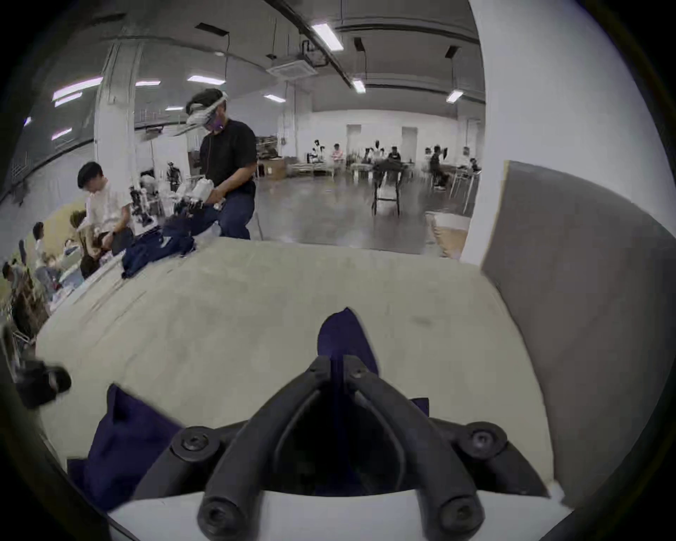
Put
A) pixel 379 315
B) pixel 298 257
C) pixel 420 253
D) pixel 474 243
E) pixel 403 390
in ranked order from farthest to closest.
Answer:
pixel 420 253, pixel 474 243, pixel 298 257, pixel 379 315, pixel 403 390

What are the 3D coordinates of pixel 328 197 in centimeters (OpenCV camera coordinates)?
(-18.4, -144.7, 374.8)

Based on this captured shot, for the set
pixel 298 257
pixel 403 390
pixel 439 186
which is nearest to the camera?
pixel 403 390

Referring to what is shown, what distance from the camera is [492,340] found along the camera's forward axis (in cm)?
34.1

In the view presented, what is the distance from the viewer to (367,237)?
2022 millimetres

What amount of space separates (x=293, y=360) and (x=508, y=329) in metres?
0.49

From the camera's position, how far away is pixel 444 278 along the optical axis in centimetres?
54.6

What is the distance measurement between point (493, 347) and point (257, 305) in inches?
21.41

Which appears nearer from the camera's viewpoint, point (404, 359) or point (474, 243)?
point (404, 359)

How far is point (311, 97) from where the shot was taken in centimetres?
627.6

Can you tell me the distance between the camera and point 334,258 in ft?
2.11

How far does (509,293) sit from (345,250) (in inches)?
21.10

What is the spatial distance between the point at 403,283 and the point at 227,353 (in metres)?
0.46

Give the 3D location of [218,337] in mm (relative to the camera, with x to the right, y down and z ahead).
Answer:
(-251, 139, 357)

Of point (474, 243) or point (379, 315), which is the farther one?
point (474, 243)

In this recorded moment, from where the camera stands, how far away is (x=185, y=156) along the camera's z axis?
3.71 metres

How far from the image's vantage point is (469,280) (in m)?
0.54

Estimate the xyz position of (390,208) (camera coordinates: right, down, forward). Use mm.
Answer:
(735, -884, 2677)

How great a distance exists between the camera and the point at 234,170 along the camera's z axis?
1028 millimetres

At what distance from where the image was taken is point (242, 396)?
0.26 metres

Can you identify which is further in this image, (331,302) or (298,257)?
(298,257)

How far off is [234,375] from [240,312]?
0.545 ft

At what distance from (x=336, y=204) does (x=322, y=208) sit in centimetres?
29.2
